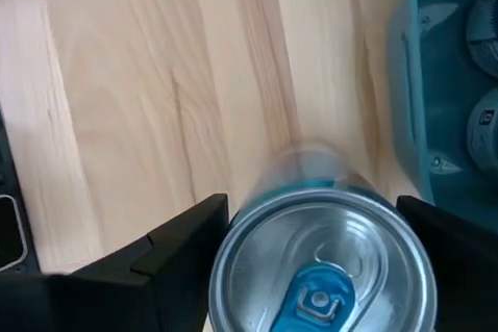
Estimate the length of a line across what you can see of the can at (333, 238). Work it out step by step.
Physical size ≈ 4.4 cm
Opposite edges: (225, 238), (417, 238)
Size in the image = 417 − 225 = 192 px
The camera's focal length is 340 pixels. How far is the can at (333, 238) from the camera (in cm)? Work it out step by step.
Depth = focal length × physical size / size in the image = 340 × 4.4 / 192 = 7.8 cm
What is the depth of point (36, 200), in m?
0.218
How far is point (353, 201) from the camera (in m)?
0.077
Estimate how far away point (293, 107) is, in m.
0.204
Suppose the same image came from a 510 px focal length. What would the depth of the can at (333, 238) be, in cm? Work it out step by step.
Depth = focal length × physical size / size in the image = 510 × 4.4 / 192 = 11.7 cm
